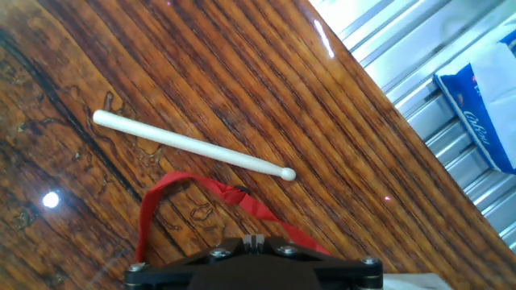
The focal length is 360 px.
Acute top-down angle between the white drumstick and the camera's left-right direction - 18°
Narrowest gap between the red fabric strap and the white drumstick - 21 mm
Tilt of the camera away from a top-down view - 9°
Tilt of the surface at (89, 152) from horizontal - 0°
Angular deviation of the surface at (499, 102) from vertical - 87°
